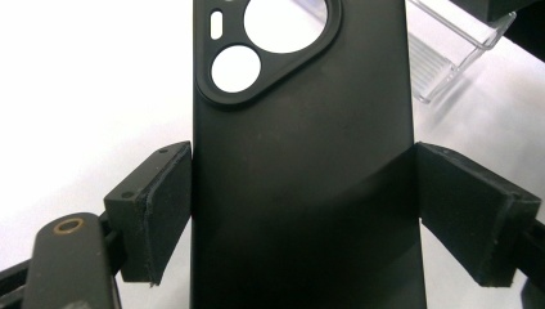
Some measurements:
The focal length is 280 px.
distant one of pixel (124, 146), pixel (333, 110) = pixel (124, 146)
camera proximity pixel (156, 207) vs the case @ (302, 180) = pixel (156, 207)
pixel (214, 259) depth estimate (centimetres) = 9.2
